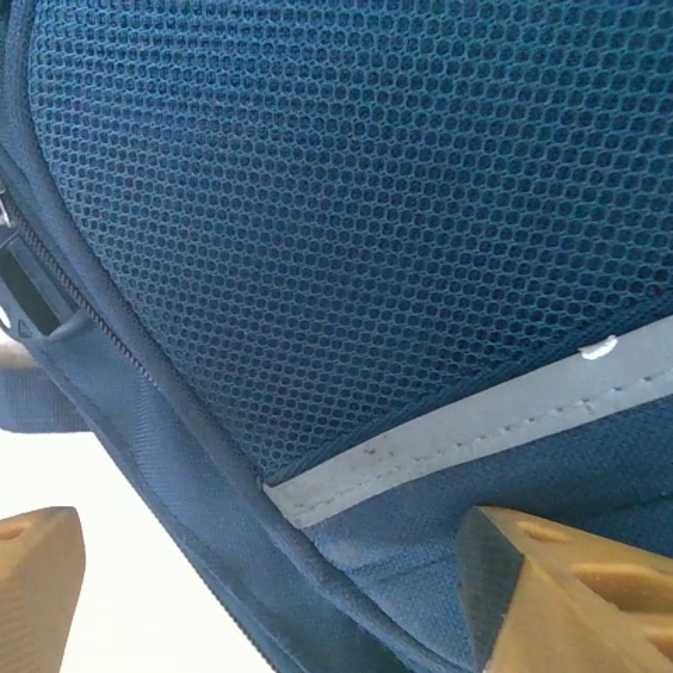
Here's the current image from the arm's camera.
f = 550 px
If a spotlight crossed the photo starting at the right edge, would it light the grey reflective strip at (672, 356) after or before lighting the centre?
Before.
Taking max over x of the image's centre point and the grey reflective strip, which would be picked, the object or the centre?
The object.
